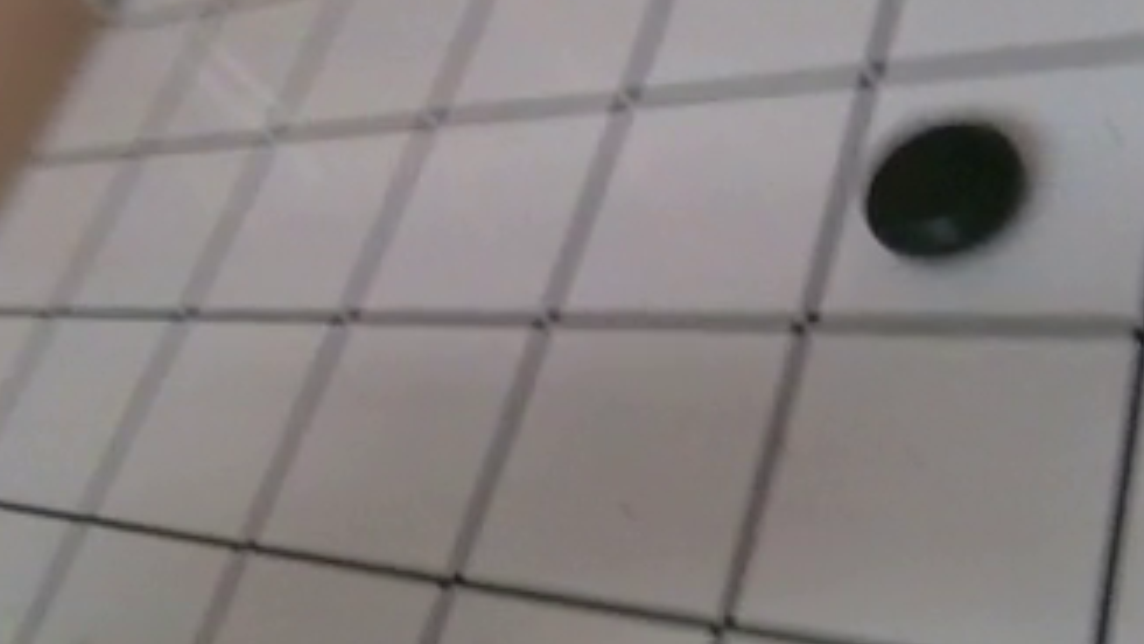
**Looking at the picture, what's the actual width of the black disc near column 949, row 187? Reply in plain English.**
The black disc near column 949, row 187 measures 46 mm across.

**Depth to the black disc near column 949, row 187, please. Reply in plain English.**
Looking through the camera, the black disc near column 949, row 187 is about 411 mm away.

